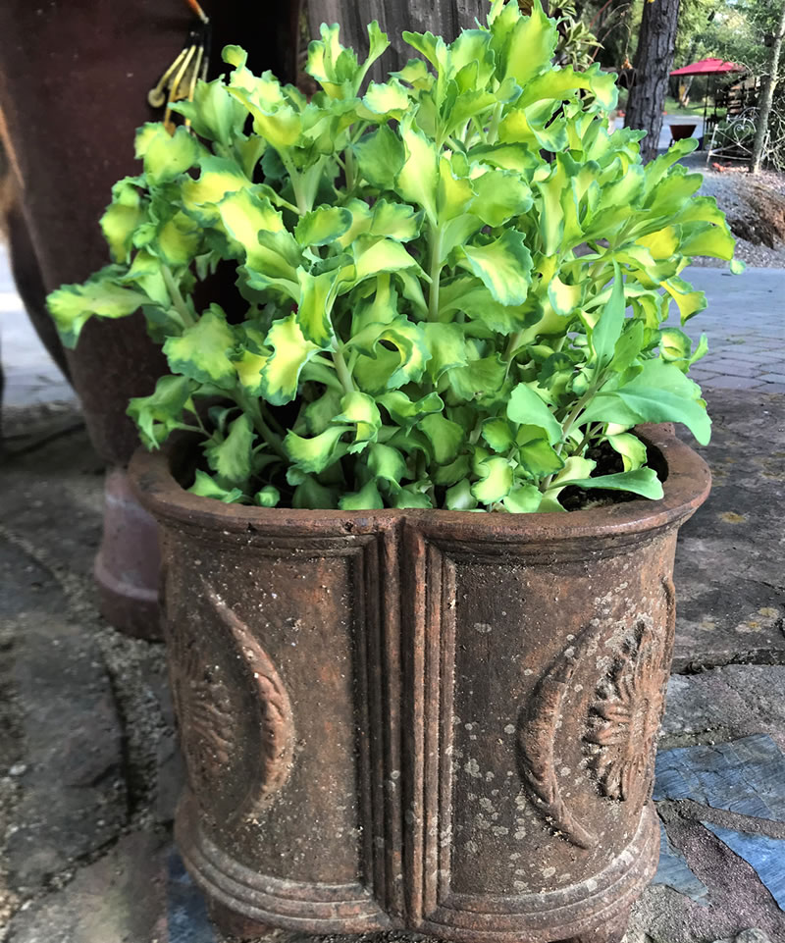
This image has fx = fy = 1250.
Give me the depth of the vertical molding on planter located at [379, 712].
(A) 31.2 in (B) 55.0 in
A
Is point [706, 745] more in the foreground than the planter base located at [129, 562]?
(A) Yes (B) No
A
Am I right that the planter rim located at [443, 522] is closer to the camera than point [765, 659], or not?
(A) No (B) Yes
B
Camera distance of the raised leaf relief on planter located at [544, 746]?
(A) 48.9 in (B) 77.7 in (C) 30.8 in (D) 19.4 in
C
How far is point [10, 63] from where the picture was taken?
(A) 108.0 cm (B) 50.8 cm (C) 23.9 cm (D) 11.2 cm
A
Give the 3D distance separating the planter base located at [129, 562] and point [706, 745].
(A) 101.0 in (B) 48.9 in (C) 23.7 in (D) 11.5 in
C
